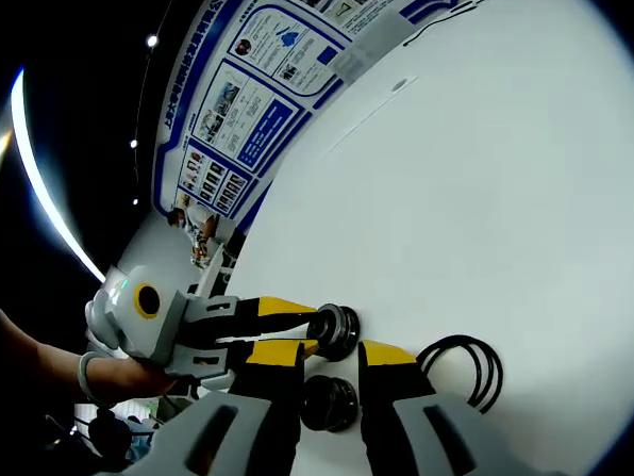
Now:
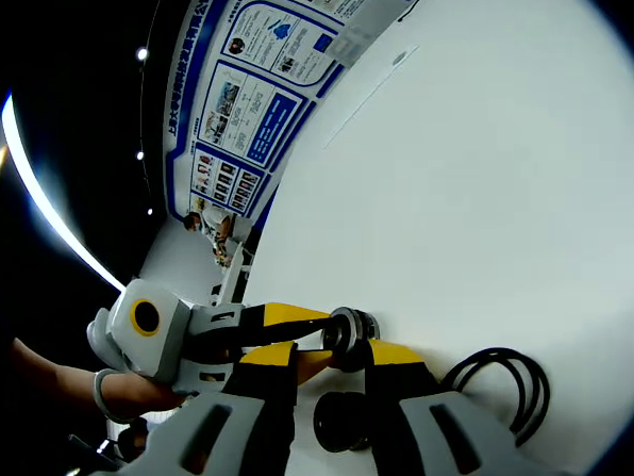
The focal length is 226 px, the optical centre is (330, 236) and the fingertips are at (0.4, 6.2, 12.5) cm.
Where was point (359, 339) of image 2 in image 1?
[343, 331]
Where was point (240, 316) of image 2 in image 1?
[236, 307]
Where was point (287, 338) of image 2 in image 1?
[279, 328]
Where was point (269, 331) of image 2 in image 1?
[263, 321]
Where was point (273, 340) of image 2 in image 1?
[265, 329]
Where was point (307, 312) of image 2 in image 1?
[296, 306]
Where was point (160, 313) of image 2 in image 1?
[160, 298]
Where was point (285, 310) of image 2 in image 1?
[277, 303]
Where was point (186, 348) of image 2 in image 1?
[181, 334]
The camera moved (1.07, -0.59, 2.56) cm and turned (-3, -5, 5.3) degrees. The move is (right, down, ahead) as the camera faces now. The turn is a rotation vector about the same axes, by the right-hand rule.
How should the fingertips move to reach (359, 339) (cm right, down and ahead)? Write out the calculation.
Same point in image 1: (343, 331)
Lens distortion: too large to triangulate
Estimated depth ≈ 12.0 cm
Right of the camera ≈ 1.7 cm
Down from the camera ≈ 5.9 cm
From the fingertips = (right, down, depth) − fingertips = (1.7, 5.9, 12.0) − (0.4, 6.2, 12.5) = (1.3, -0.3, -0.5) cm
Is that point where the fingertips would close? yes
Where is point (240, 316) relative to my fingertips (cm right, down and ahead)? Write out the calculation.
Same point in image 1: (236, 307)
Lens distortion: noticeable, but triangulation still works here
With the camera's turn undone = (236, 307) rotated by (3, 5, -5.3) degrees = (266, 299)
Parallax in x = 266 − 240 = 26 px
Pixels from centre = 266 − 330 = -64 px
Depth = (focal length × move right − pixels from centre × move ahead) / parallax = (226 × 1.07 − (-64) × 2.56) / 26 = (241.82 − (-163.84)) / 26 = 405.66 / 26 = 15.6 cm
Right of the camera ≈ -6.9 cm
Down from the camera ≈ 6.2 cm
From the fingertips = (right, down, depth) − fingertips = (-6.9, 6.2, 15.6) − (0.4, 6.2, 12.5) = (-7.3, 0.0, 3.1) cm
Is that point where the fingertips would close? no
